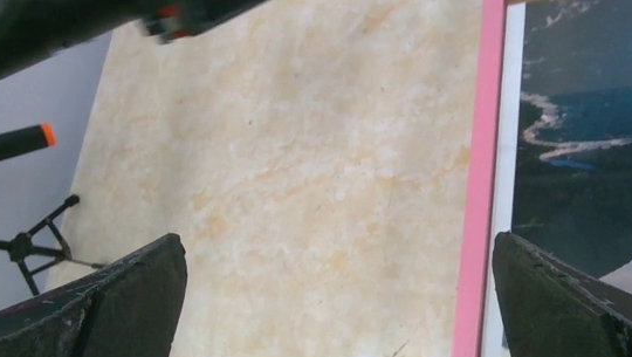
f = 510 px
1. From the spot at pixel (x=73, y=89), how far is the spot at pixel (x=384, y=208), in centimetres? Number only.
69.3
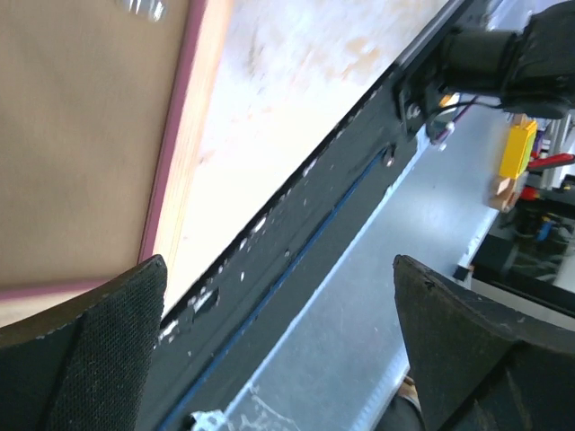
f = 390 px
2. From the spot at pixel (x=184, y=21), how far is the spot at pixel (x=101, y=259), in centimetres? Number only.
12.5
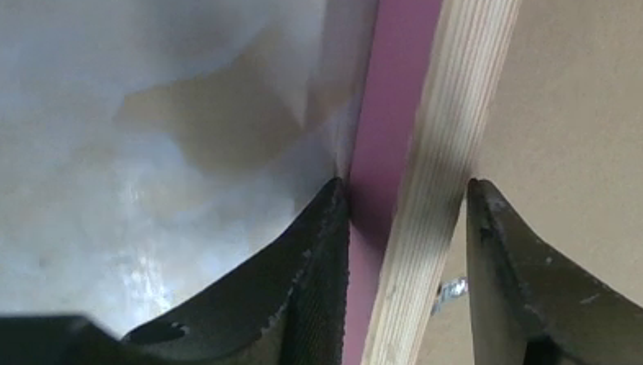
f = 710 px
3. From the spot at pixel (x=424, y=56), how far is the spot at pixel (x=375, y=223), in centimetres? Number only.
4.0
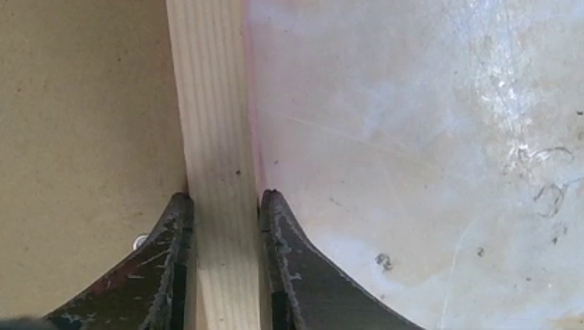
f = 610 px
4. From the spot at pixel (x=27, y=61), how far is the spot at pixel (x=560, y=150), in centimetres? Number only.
13.5
